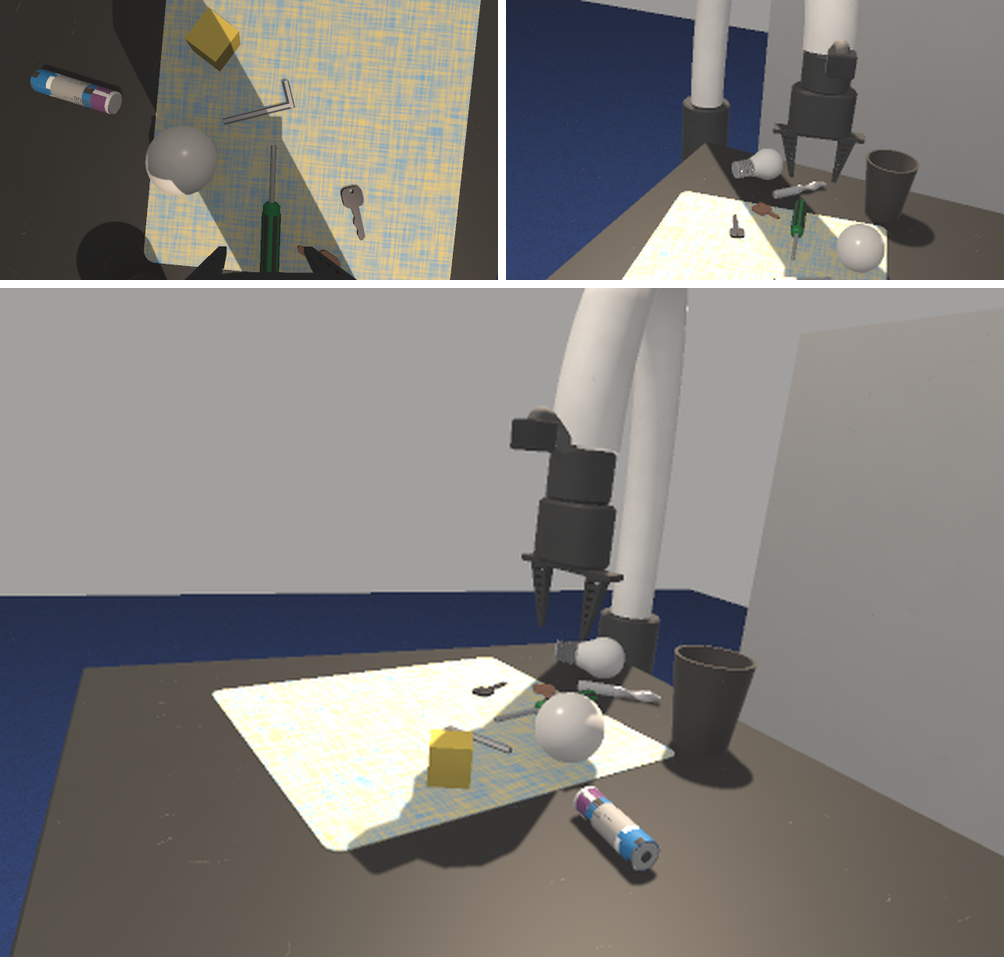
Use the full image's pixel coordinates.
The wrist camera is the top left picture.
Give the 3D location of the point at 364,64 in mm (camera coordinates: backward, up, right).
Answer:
(-238, 70, 108)

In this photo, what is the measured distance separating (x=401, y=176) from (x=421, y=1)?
163mm

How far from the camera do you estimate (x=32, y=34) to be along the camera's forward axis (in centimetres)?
23.9

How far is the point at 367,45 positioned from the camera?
0.780 feet

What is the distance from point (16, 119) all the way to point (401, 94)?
36.1cm

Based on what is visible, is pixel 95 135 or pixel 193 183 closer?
pixel 193 183

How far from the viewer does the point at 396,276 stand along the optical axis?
0.792 ft

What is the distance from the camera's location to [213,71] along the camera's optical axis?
0.782 ft

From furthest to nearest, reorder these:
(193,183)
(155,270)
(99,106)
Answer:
1. (155,270)
2. (99,106)
3. (193,183)

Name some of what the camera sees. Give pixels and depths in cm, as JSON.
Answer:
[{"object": "cube", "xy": [213, 39], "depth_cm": 20.7}, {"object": "ball", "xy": [180, 160], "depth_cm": 18.3}, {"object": "battery", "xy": [75, 91], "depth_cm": 21.9}, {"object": "screwdriver", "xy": [271, 224], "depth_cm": 22.4}, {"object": "hex key", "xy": [266, 109], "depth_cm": 23.3}]

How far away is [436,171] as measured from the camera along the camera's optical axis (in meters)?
0.24

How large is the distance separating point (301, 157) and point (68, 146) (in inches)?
8.62

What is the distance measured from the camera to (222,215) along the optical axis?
0.24 m

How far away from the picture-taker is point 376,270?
0.24m

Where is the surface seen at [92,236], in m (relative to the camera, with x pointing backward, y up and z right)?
(-0.242, -0.091, -0.148)

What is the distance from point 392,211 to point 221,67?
20.8 centimetres

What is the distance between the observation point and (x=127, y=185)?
0.791 feet

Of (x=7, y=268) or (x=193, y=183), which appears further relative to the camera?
(x=7, y=268)
